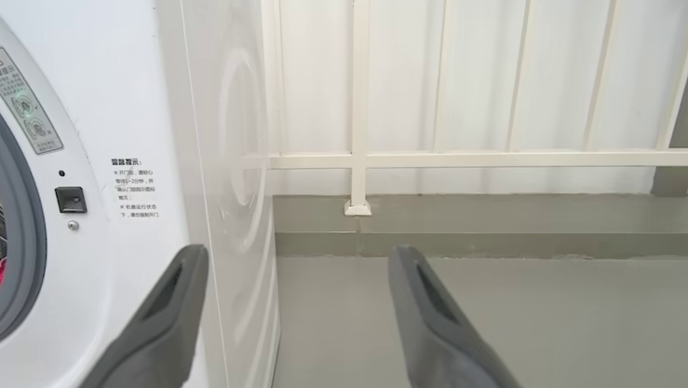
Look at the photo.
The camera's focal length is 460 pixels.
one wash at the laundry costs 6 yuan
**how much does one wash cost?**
6 yuan

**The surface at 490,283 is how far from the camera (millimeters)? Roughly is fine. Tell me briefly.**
1156 mm.

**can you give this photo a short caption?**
a front-loading laundry machine stands beside a railing, seen past the gripper.

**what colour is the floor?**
grey

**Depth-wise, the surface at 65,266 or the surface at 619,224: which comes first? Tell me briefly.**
Closer: the surface at 65,266

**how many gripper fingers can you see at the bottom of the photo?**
there are two gripper fingers in view.

